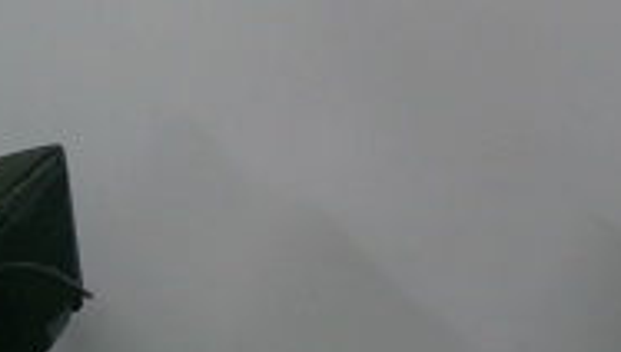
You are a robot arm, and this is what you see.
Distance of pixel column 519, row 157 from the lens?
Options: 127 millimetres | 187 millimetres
127 millimetres
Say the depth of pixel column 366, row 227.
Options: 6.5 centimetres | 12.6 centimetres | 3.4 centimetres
12.6 centimetres
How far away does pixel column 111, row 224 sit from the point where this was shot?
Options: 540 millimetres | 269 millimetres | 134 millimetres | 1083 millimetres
134 millimetres
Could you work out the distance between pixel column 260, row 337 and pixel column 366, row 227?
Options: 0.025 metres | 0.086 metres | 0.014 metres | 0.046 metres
0.025 metres
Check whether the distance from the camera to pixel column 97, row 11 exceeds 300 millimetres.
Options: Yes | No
No
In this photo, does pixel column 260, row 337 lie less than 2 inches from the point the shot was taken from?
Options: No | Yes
No
